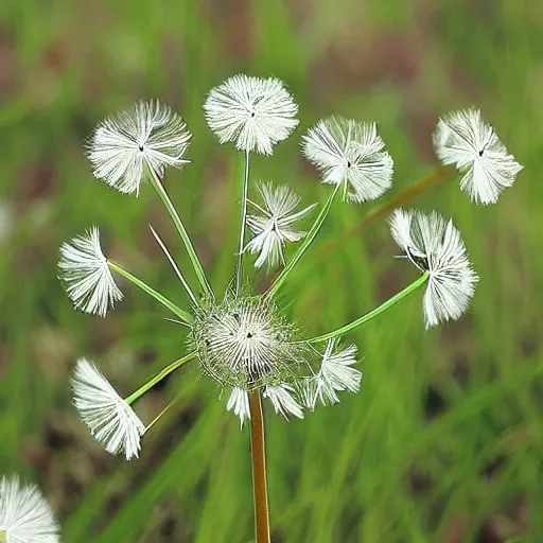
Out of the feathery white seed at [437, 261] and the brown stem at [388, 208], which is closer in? Looks like the feathery white seed.
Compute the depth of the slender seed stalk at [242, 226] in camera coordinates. 18.1 cm, roughly.
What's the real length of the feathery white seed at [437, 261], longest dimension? I'd put the feathery white seed at [437, 261] at 1.4 cm.
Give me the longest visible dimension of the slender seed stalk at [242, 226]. Somewhere around 1.7 cm.
